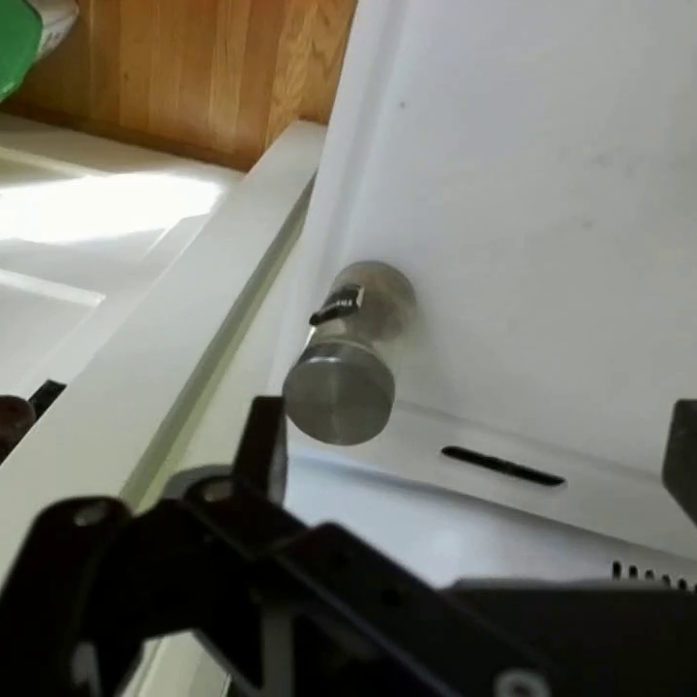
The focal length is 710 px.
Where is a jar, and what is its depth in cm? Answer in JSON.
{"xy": [341, 376], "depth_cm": 27.7}
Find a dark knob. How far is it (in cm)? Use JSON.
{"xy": [1, 417], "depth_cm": 64.7}
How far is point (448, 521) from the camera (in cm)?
43.7
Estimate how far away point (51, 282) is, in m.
0.976
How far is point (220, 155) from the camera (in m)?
1.465
